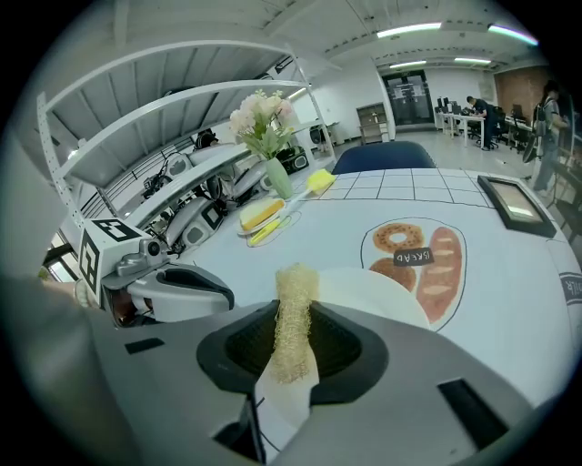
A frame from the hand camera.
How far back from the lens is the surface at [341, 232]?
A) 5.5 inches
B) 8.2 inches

B

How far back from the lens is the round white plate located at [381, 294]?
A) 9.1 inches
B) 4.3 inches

B

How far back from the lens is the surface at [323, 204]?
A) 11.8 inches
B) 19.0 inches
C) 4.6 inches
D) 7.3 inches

A

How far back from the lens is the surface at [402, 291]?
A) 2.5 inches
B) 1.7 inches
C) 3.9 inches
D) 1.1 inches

C

